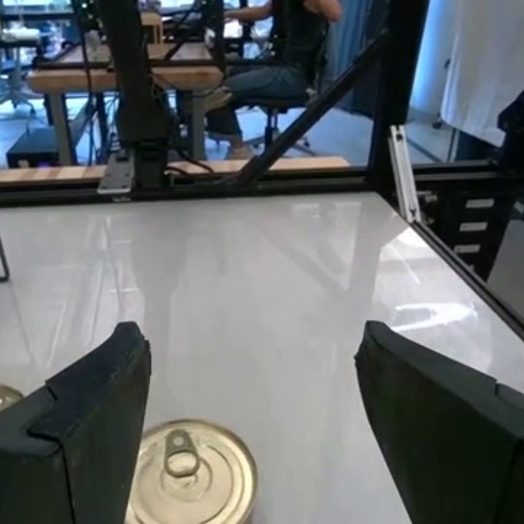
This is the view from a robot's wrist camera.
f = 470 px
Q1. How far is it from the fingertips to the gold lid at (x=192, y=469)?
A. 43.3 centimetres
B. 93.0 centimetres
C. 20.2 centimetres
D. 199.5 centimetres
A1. C.

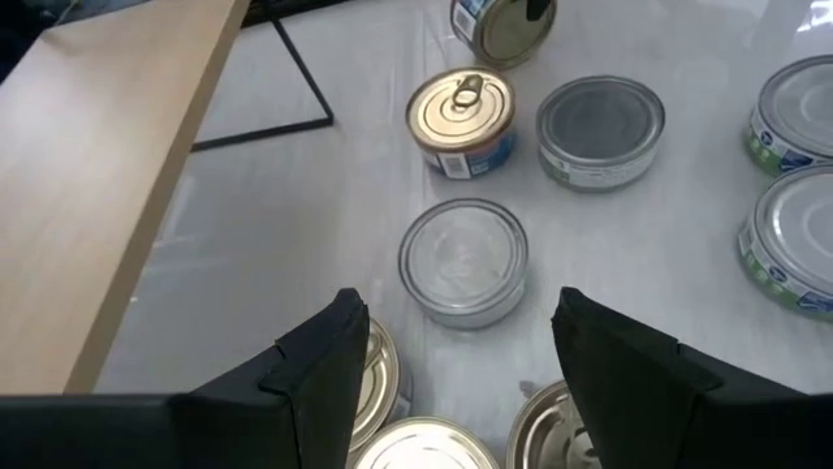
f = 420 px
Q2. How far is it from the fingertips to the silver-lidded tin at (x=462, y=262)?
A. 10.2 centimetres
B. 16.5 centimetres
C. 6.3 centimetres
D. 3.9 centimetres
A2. B.

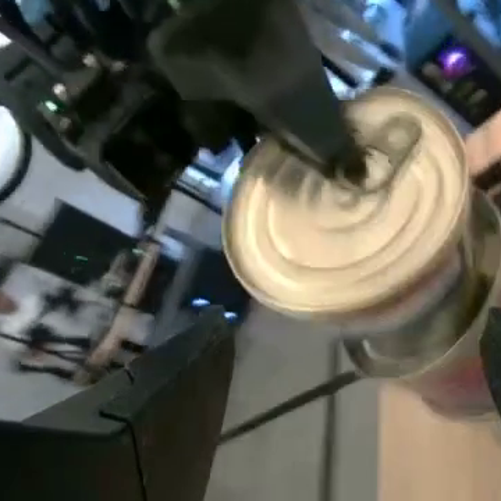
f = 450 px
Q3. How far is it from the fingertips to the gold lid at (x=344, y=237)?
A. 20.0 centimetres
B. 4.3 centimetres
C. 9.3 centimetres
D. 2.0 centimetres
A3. B.

